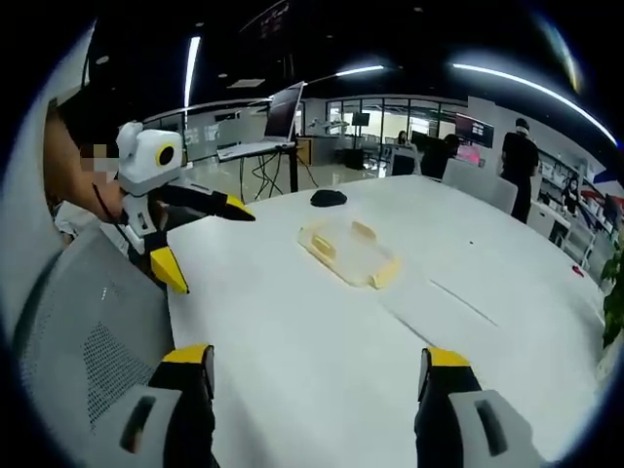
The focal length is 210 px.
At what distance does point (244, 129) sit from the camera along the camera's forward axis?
13.491 ft

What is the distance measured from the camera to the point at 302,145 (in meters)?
4.29

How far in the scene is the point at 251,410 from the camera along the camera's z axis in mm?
141

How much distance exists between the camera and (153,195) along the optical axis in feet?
0.65

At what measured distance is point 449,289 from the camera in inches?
10.88

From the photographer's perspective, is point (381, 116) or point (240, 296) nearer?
point (240, 296)

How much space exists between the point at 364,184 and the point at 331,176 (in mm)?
3076

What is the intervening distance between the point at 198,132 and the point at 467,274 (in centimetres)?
548.2

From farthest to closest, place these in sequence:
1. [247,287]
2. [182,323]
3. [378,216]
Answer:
[378,216] > [247,287] > [182,323]

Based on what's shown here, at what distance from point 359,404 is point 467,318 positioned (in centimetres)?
20.0

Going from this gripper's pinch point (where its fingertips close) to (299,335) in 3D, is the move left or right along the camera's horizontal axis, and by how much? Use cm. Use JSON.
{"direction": "left", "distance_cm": 2.7}

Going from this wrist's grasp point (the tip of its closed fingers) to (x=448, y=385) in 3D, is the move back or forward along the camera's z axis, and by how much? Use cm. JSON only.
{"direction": "back", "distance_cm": 7.0}

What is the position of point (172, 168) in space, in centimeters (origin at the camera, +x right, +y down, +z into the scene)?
(-17.1, -9.7, 19.1)

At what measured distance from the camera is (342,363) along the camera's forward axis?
0.624ft

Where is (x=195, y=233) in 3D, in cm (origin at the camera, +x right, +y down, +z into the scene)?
(-27.3, -3.5, 41.8)

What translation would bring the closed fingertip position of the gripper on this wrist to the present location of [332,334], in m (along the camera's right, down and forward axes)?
(0.011, 0.044, 0.094)

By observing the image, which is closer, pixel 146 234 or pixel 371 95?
pixel 146 234

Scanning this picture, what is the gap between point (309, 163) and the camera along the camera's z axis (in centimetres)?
447.0

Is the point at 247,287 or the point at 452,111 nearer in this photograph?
the point at 247,287

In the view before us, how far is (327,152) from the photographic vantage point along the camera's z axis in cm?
452.7

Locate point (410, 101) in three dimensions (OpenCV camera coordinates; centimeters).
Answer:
(234.6, -354.4, 359.6)

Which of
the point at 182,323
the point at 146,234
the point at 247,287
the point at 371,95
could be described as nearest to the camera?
the point at 146,234

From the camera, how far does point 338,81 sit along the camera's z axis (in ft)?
13.94

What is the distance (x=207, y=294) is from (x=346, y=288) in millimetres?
204

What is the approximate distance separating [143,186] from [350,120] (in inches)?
229.29

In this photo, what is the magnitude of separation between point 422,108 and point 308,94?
10.387 feet

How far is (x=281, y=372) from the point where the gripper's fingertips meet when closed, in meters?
0.10
